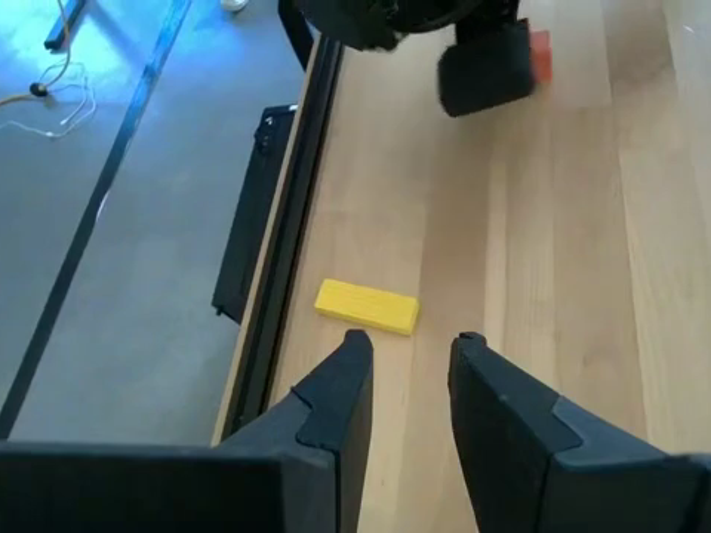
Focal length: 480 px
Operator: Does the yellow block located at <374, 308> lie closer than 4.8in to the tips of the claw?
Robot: no
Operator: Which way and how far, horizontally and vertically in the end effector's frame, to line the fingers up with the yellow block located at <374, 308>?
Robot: 0.2in to the left, 3.4in down
